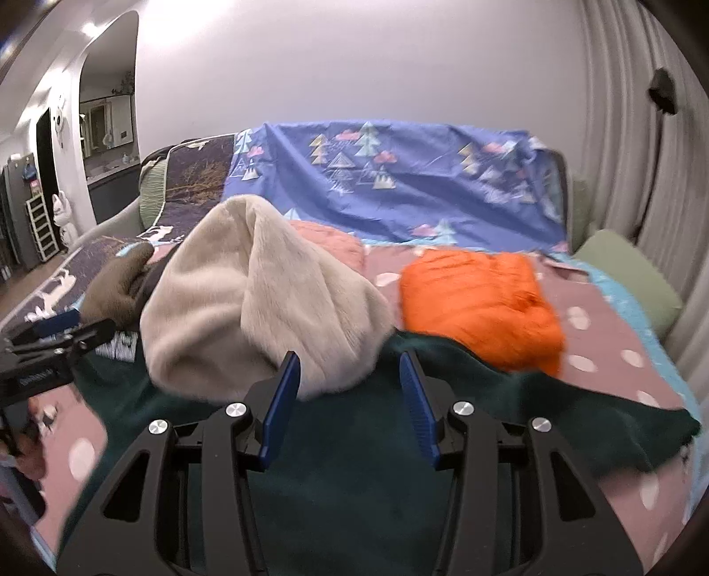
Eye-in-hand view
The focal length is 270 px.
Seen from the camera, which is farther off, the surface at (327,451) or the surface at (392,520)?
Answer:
the surface at (327,451)
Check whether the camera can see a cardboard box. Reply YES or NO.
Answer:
NO
